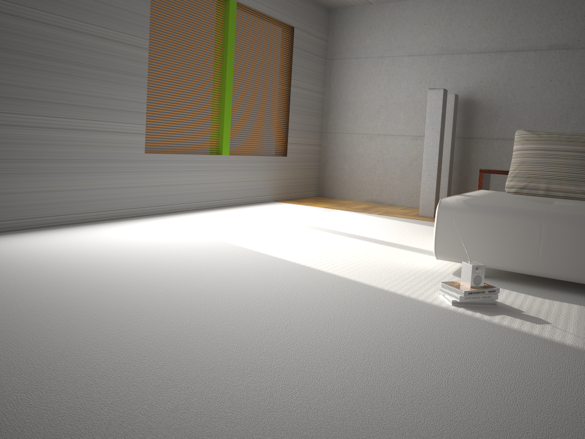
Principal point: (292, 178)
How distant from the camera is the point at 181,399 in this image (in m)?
1.63

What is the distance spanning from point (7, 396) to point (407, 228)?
4545 mm

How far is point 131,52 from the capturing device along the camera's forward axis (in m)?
5.01

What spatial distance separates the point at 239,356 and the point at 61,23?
142 inches

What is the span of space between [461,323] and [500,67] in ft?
18.0

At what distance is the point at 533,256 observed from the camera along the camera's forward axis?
10.7ft

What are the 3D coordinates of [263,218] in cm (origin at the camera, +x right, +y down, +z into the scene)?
(-33, 44, 572)

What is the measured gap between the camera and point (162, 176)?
5.51m

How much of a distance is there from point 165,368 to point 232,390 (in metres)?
0.30

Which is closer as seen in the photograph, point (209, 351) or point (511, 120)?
point (209, 351)

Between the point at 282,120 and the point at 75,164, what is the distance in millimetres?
3847

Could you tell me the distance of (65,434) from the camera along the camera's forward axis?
1.40 m

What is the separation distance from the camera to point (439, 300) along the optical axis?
2890 millimetres

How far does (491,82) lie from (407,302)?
5.23 m

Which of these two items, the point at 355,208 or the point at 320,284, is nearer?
the point at 320,284

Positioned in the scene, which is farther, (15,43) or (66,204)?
(66,204)

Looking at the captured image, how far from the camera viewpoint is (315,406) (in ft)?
5.36

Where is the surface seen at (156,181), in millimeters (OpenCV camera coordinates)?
(-1468, 26, 5442)

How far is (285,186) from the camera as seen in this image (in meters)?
7.70

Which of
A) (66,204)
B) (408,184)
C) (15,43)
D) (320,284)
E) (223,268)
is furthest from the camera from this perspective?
(408,184)

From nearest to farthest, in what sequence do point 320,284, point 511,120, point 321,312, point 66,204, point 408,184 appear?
1. point 321,312
2. point 320,284
3. point 66,204
4. point 511,120
5. point 408,184

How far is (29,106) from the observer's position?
4181 millimetres

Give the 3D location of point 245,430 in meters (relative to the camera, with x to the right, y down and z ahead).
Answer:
(-0.14, 0.73, 1.47)
